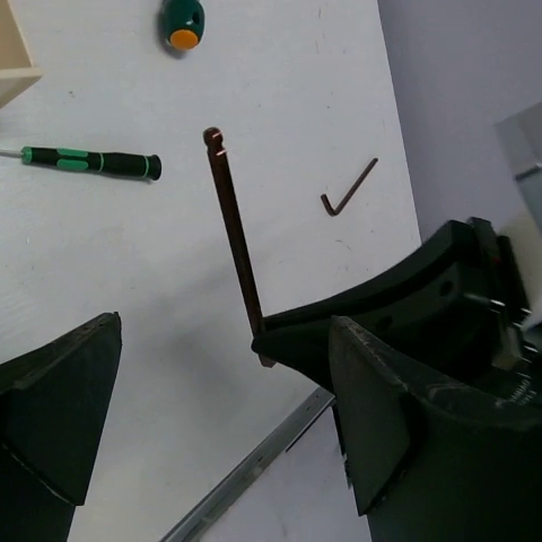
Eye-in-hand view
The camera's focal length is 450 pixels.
For a grab at the centre of this view, which way should the robot correct to get the thin green screwdriver located at x=95, y=160, right or left? left
After mirroring the image horizontally, which of the two has the larger x coordinate, the stubby screwdriver located at x=183, y=20 or the thin green screwdriver located at x=95, y=160? the thin green screwdriver
